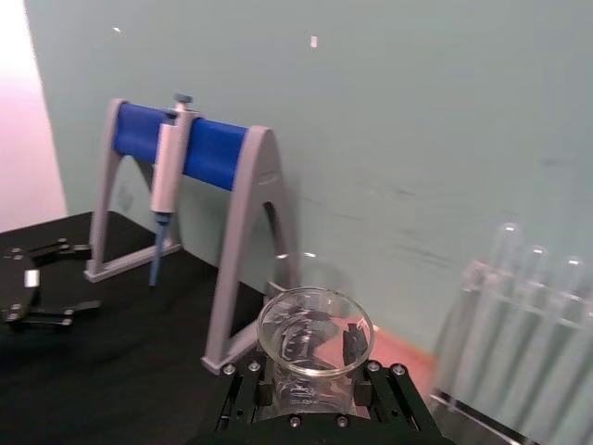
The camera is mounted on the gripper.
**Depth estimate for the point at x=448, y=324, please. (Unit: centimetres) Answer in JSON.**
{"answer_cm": 39.3}

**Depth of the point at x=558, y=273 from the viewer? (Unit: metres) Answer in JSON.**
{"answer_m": 0.313}

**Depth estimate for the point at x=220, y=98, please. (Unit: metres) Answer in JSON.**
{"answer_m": 0.518}

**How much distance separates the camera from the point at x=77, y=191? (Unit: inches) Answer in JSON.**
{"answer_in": 37.5}

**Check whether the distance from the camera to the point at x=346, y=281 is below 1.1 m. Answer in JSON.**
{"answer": true}

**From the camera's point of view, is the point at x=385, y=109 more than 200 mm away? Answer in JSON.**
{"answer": true}

